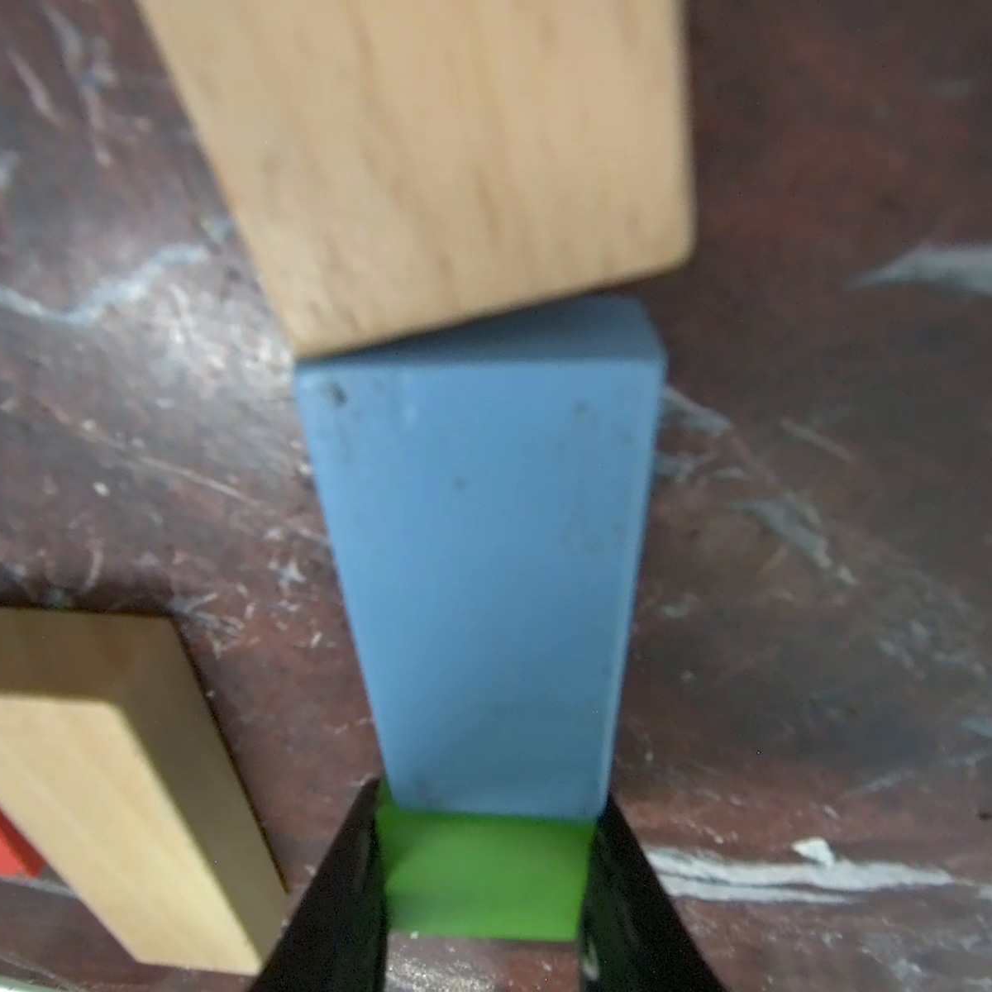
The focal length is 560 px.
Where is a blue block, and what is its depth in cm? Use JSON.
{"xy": [478, 431], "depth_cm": 4.4}
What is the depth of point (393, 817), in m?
0.078
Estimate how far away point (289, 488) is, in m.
0.067
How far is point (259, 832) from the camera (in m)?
0.113
